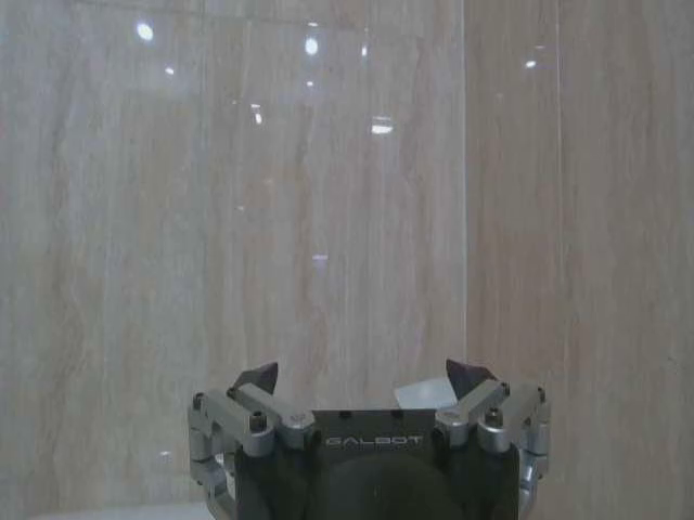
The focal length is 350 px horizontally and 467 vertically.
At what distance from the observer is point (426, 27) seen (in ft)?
2.162

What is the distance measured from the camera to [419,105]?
0.645 meters

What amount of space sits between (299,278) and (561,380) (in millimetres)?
394

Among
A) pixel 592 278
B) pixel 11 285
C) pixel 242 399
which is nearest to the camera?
pixel 242 399

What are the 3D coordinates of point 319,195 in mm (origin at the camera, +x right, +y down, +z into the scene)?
(-54, -94, 614)

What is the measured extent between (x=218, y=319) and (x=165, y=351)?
92 millimetres

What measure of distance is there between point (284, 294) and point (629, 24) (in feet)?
1.650

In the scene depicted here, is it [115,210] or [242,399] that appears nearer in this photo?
[242,399]

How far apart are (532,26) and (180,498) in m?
0.729

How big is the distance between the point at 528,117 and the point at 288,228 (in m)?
0.385

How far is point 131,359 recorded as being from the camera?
0.561 meters

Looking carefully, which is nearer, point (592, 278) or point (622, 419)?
point (622, 419)

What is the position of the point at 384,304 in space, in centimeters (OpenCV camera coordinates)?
(5.9, 4.9, 60.9)

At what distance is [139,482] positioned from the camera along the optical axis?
545 millimetres

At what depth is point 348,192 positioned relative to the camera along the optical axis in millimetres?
619

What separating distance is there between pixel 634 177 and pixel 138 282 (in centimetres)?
66.1

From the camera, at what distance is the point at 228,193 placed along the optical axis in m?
0.598

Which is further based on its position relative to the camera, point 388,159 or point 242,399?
point 388,159

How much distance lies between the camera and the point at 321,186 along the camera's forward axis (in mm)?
615

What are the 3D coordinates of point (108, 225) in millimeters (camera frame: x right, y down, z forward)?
(-397, -51, 571)

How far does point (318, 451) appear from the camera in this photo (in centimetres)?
12.5

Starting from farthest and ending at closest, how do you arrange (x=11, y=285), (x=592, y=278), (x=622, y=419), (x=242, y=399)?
1. (x=11, y=285)
2. (x=592, y=278)
3. (x=622, y=419)
4. (x=242, y=399)

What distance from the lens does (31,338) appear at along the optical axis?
543 mm
